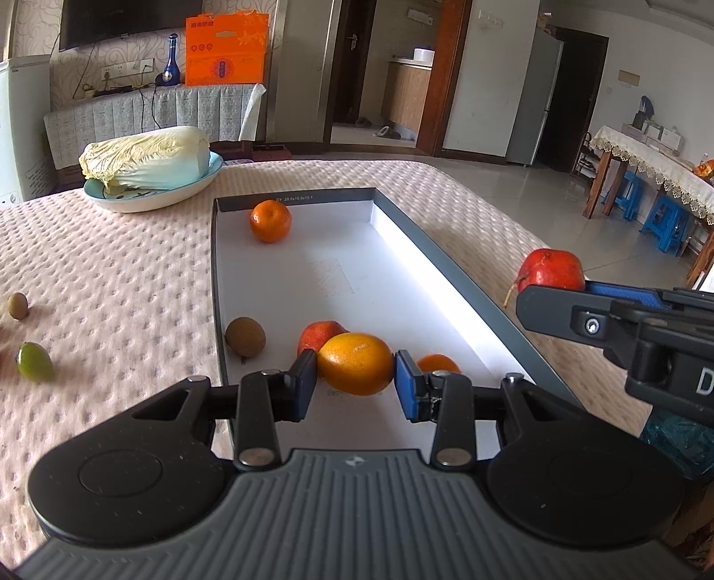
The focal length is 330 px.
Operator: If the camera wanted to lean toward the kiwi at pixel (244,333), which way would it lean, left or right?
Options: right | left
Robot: left
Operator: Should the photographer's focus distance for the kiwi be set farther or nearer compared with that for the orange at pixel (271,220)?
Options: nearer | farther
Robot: nearer
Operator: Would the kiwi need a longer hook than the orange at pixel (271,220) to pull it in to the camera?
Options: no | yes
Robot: no
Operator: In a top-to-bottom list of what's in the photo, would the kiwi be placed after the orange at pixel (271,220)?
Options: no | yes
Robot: yes
